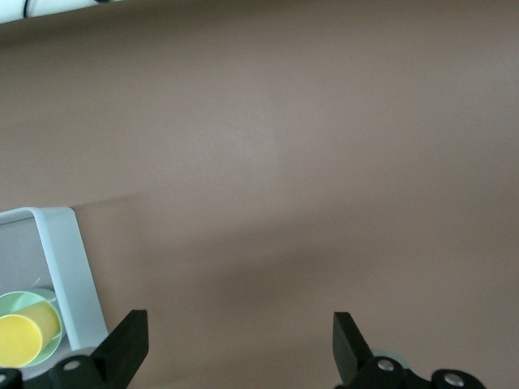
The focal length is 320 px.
If we only count the gripper's forward direction, how far is the cup near (19, 339) from the fingertips? Reply in plain English.
About 236 mm along the axis.
What left-right shift would put the TCP in line with the cup near (19, 339)? Reply in plain English.
I'd say 310 mm to the left.
Which vertical way does the arm shift, in its camera's picture, to aim straight at the cup near (19, 339)? Reply in plain English.
In the picture, down.
